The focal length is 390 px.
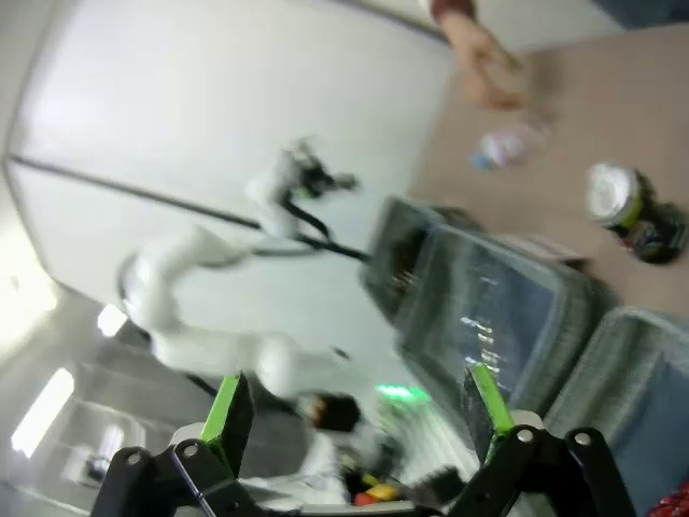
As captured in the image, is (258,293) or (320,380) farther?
(258,293)

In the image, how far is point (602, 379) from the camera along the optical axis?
0.926ft

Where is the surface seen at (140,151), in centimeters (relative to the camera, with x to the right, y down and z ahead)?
(-74.8, -41.3, 122.2)

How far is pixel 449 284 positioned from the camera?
2.041ft

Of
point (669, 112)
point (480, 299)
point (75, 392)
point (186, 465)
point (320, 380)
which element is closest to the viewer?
point (186, 465)

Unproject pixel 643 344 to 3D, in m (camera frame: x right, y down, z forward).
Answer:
(0.268, 0.071, 0.281)

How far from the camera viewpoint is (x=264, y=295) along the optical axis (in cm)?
151.3

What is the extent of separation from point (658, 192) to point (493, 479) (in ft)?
1.336

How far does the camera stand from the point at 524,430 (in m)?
0.094

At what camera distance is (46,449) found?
184.5 cm

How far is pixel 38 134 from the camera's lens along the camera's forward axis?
1085mm

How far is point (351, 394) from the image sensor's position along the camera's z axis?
3.098 ft

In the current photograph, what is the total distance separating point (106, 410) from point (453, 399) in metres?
2.982

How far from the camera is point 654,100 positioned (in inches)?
13.11

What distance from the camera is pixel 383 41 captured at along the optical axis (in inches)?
50.38

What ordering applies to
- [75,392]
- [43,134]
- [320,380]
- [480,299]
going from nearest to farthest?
[480,299]
[320,380]
[43,134]
[75,392]

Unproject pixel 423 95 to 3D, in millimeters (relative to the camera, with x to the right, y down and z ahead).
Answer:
(281, -650, 1371)

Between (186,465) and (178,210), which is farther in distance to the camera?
(178,210)

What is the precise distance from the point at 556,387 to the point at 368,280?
60.5cm

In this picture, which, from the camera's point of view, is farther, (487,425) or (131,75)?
(131,75)

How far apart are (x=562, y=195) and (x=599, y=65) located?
0.210 metres

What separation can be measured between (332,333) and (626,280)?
1.374 meters

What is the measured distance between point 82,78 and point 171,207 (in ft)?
2.090
